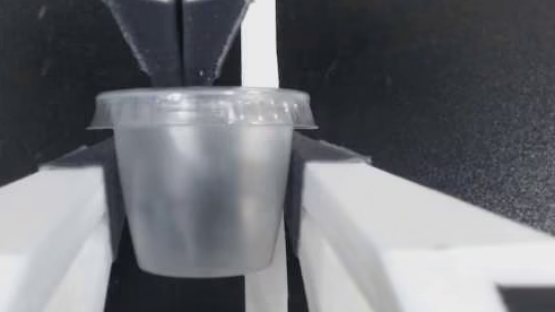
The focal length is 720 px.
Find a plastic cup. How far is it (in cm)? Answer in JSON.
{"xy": [201, 153], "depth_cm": 10.5}
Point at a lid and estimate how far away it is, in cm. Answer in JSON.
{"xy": [207, 105], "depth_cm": 10.3}
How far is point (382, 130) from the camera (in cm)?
16.2
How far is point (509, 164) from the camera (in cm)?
15.9
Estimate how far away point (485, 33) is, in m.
0.170
